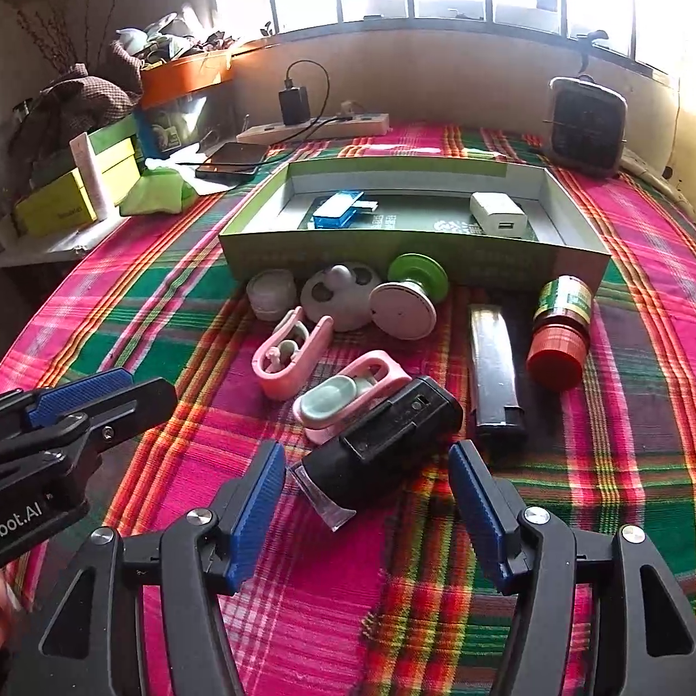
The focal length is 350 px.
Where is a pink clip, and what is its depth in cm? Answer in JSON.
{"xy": [292, 351], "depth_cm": 16.1}
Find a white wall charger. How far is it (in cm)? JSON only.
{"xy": [500, 216], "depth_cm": 21.8}
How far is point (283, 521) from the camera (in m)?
0.119
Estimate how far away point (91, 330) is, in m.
0.210
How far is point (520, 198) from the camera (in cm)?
27.5
